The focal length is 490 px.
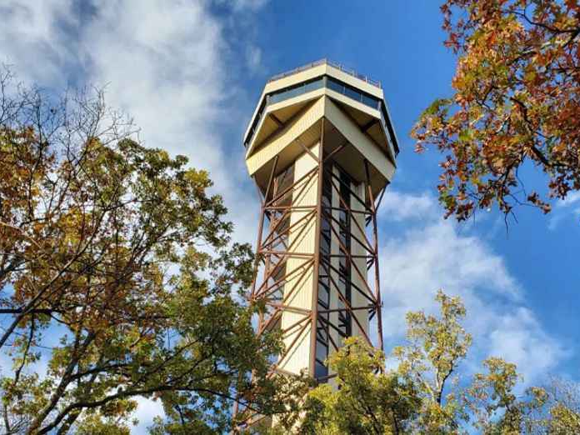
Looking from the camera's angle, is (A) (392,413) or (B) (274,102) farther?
(B) (274,102)

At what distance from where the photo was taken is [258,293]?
24340 mm

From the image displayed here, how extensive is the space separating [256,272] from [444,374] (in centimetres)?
472

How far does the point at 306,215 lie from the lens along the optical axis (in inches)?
996

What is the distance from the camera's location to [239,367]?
896cm

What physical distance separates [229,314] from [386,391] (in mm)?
4026

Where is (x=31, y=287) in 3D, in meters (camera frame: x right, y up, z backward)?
(-4.23, -1.15, -8.22)

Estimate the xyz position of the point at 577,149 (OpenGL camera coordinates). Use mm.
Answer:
(2794, 659, -4713)

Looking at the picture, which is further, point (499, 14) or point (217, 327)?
point (217, 327)

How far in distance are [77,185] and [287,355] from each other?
15.0 metres

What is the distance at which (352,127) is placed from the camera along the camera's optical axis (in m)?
27.5

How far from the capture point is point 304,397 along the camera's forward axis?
12885 millimetres

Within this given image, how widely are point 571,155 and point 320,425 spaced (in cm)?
827

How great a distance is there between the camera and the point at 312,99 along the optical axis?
87.2ft

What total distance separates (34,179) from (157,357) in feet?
11.8

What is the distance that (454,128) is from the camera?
4.88 metres

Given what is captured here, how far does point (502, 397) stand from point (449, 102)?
8.58 metres

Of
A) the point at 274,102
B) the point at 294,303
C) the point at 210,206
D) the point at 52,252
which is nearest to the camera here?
the point at 52,252

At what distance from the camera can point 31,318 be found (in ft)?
28.5

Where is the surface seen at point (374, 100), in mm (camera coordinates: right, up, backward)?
(4826, 6670, -28021)

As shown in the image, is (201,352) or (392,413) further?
(392,413)

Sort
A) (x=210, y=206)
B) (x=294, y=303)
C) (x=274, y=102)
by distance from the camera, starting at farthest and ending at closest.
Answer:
(x=274, y=102), (x=294, y=303), (x=210, y=206)

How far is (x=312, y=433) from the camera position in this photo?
34.3ft
